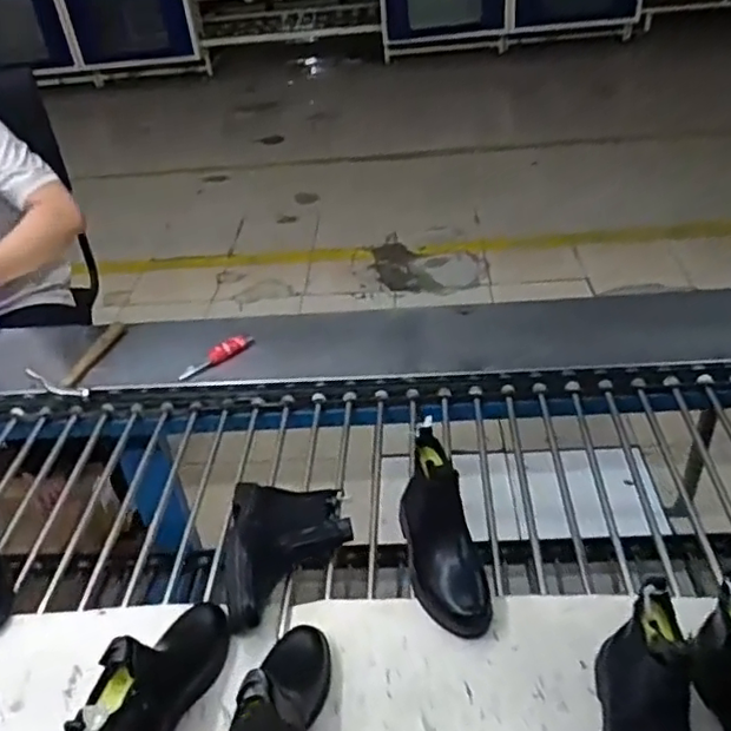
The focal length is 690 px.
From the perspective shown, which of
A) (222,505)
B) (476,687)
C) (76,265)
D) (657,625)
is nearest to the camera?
(657,625)

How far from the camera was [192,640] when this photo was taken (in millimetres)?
818

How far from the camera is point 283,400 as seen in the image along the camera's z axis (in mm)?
1325

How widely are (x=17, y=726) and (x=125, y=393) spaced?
2.115 ft

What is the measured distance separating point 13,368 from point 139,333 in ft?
1.263

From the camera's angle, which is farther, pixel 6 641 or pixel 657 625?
pixel 6 641

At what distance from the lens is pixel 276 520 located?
103.0 cm

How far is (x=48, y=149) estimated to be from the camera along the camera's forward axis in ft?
6.470

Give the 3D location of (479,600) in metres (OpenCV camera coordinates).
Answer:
(0.147, 0.305, 0.892)

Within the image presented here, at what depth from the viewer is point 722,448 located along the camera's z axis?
3.910 feet

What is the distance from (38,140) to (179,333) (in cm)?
92.5

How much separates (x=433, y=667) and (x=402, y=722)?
0.253 feet

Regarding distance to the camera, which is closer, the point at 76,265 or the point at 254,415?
the point at 254,415

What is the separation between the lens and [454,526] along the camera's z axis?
0.923 m

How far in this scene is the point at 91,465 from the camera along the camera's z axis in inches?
49.03

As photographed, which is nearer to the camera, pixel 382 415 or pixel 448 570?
pixel 448 570

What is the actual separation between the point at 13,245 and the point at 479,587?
1.159 m

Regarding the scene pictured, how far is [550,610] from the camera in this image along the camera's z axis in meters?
0.904

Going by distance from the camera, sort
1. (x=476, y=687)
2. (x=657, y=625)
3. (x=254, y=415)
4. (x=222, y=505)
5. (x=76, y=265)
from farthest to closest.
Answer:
(x=76, y=265) > (x=254, y=415) > (x=222, y=505) > (x=476, y=687) > (x=657, y=625)

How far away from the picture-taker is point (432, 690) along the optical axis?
0.826 meters

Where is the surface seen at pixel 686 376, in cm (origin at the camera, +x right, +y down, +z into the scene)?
(60.2, 2.1, 129.0)

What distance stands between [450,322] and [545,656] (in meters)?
0.710

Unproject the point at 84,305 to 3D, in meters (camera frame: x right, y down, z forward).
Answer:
(-0.834, -0.177, 2.041)
